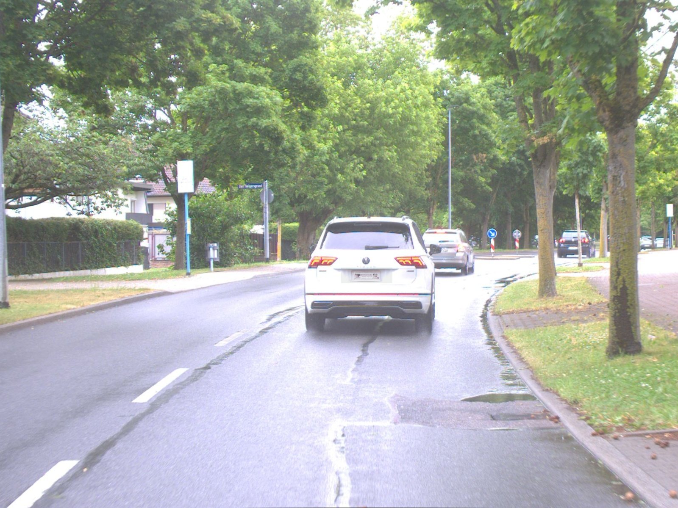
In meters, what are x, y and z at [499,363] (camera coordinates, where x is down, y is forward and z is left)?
(1.25, 16.61, -1.84)

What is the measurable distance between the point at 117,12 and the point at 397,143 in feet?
156

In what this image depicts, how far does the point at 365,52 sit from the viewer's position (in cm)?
7637

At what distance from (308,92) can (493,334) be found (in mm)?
28287

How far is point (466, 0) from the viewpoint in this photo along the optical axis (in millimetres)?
25430

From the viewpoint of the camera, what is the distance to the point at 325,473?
362 inches

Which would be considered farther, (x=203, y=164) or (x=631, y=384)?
(x=203, y=164)

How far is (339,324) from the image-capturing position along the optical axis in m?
20.3

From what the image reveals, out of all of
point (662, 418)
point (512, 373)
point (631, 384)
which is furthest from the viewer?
point (512, 373)

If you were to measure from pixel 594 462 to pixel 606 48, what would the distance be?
4.75 meters

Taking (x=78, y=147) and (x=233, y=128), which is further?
(x=233, y=128)

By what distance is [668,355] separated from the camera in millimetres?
14876

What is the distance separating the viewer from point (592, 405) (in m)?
12.2

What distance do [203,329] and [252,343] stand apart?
8.62 feet

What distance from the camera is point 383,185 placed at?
77.7 m

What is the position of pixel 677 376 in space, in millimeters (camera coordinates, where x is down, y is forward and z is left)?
(1122, 13382, -3129)

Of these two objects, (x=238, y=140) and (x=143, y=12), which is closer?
(x=143, y=12)

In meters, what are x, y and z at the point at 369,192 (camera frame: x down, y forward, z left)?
(-3.25, 77.30, -1.64)

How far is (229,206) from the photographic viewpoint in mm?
52282

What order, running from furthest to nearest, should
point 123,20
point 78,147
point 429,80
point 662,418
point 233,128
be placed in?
point 429,80
point 233,128
point 78,147
point 123,20
point 662,418

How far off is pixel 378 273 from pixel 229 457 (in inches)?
389

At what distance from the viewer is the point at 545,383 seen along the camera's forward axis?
14.3 metres

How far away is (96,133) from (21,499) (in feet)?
109
